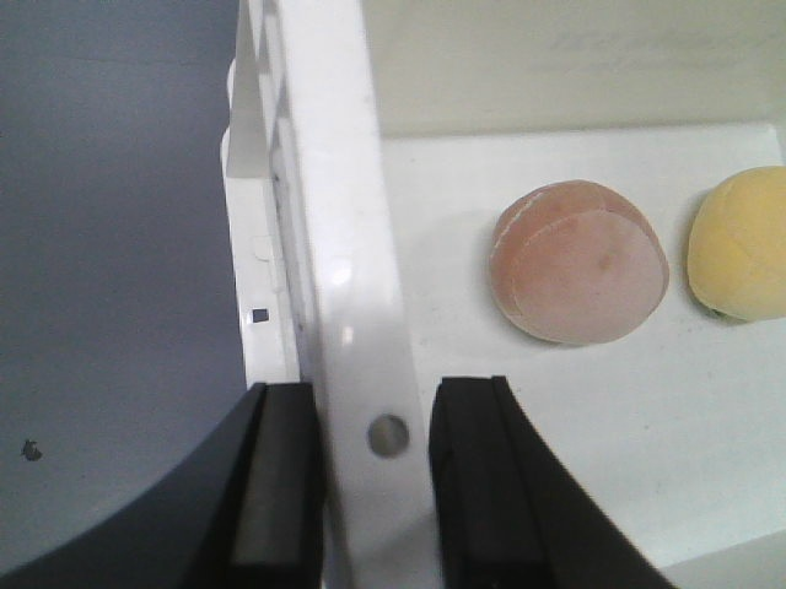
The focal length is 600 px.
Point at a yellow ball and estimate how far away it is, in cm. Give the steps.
Pixel: (738, 233)
Endpoints: (736, 174), (736, 317)
Apparent size = 317 - 174 = 143 px
Physical size ~ 8.3 cm
Depth = focal length * physical size / apparent size = 600 * 8.3 / 143 = 34.8 cm
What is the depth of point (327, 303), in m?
0.089
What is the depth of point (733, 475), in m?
0.371
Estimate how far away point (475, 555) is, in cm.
6.5
